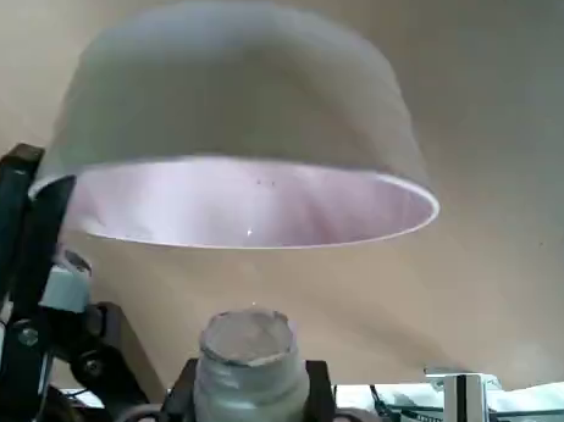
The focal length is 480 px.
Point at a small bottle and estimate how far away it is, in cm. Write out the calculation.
Location: (253, 381)
Edges: (195, 412), (303, 412)
Size in the image = 303 - 195 = 108 px
Real size ≈ 2.7 cm
Depth = focal length · real size / size in the image = 480 · 2.7 / 108 = 12.0 cm
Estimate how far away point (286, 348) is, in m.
0.12
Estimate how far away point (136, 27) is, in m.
0.12
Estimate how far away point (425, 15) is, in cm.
26.0
